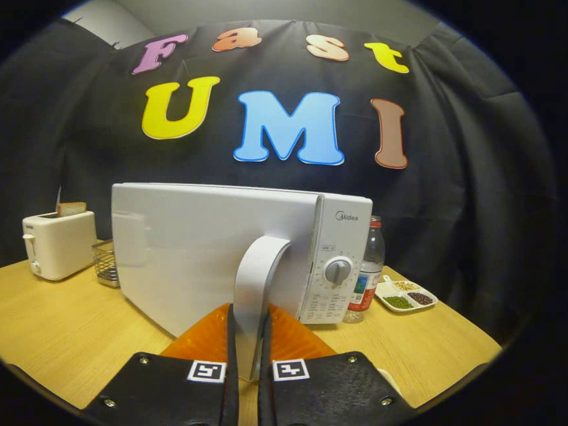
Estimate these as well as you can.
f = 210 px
Distance of the spot at pixel (370,322) from the lens? Reply in plain English. In camera coordinates, the spot at pixel (370,322) has a depth of 32.3cm.
How much deeper does the spot at pixel (250,126) sit in the image than the spot at pixel (347,333)? Reply in plain English. The offset in depth of the spot at pixel (250,126) relative to the spot at pixel (347,333) is 34.9cm.
For this image, determine the depth of the spot at pixel (90,134). Reply in plain English. The depth of the spot at pixel (90,134) is 57.7cm.
How far from the camera would you say the spot at pixel (112,340) is? Reply in plain English. The camera is separated from the spot at pixel (112,340) by 18.0cm.
Looking at this photo, what's the depth of the spot at pixel (252,104)? Reply in plain English. Looking through the camera, the spot at pixel (252,104) is about 63.8cm away.
What's the depth to the spot at pixel (107,136)? Reply in plain English. The z-distance from the camera to the spot at pixel (107,136) is 59.8cm.
